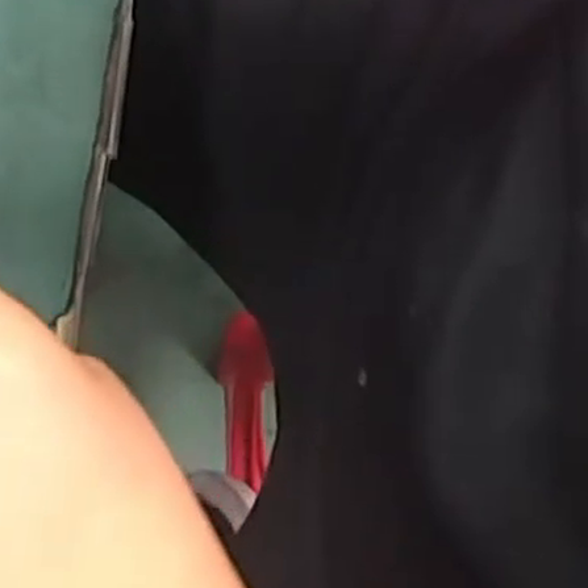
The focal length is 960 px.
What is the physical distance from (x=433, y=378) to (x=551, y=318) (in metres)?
0.04

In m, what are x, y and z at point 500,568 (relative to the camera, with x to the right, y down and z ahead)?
(0.050, 0.066, 0.255)

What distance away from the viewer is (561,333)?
270 mm

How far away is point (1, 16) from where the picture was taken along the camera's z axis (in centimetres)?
29.3

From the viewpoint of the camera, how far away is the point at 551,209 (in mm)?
286

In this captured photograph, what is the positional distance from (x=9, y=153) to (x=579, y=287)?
0.17 meters

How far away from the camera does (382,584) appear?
297 mm

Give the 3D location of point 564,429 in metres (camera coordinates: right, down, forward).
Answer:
(0.068, 0.033, 0.259)

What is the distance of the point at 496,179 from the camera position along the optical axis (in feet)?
1.01

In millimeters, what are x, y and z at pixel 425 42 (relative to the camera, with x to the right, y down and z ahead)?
(56, -108, 409)

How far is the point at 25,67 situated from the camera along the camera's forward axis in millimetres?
292

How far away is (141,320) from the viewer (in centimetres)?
102.0

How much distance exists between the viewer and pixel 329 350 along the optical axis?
39.3 centimetres

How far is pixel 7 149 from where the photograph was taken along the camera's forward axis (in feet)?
0.94
